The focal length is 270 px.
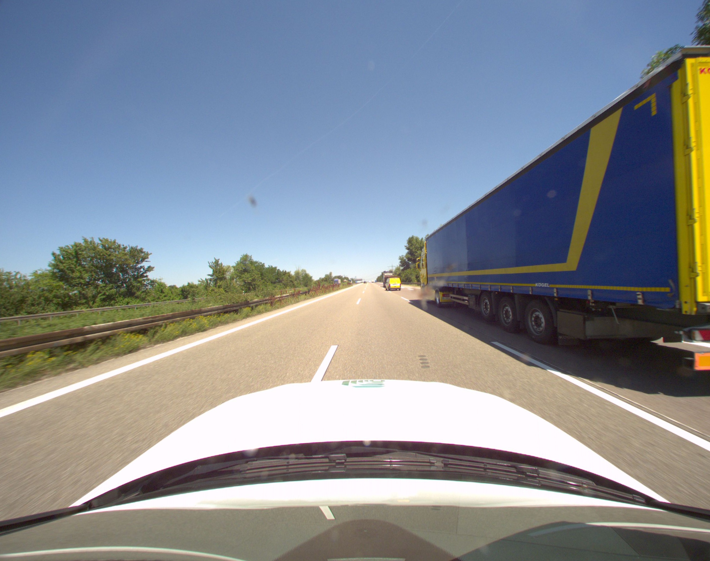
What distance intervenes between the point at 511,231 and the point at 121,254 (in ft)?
135

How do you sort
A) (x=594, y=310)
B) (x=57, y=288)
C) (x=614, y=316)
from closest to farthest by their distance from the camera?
(x=614, y=316) → (x=594, y=310) → (x=57, y=288)

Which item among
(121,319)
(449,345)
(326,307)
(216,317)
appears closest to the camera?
(449,345)

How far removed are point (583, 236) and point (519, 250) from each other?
1.87 metres

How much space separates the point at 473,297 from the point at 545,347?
13.4ft

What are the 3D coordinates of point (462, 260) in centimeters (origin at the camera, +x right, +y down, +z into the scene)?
(403, -72, 1044)

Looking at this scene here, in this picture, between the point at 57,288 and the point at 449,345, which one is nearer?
the point at 449,345

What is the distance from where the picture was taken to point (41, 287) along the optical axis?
958 inches

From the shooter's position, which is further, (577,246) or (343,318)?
(343,318)

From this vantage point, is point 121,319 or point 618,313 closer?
point 618,313

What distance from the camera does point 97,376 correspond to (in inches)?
181

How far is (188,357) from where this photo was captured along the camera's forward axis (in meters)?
5.74

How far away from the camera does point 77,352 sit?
5632 mm

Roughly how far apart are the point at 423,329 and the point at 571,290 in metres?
3.82

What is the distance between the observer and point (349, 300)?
70.9ft

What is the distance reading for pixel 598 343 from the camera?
173 inches

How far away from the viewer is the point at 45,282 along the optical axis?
24881 mm

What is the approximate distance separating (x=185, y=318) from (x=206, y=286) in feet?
174

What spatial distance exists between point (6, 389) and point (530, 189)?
10.3 metres

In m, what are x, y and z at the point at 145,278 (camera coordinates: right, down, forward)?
(-28.81, -0.02, 35.76)

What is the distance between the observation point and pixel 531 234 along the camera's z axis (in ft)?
19.6

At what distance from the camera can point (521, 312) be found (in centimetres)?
664

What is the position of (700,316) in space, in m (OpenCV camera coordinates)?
(4.38, 0.47, 3.42)
